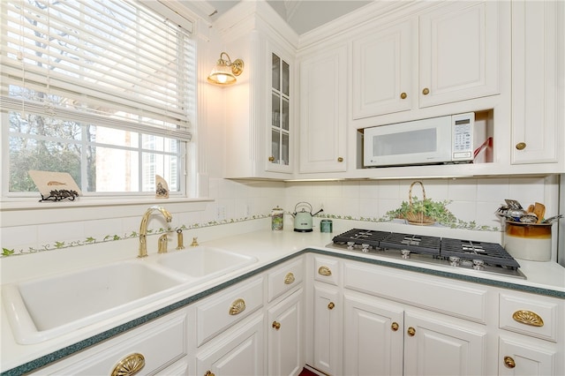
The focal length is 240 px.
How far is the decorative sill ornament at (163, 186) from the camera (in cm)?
146.9
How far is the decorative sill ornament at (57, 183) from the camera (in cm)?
107.5
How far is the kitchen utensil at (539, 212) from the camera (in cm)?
131.3
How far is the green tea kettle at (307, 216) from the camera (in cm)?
203.9
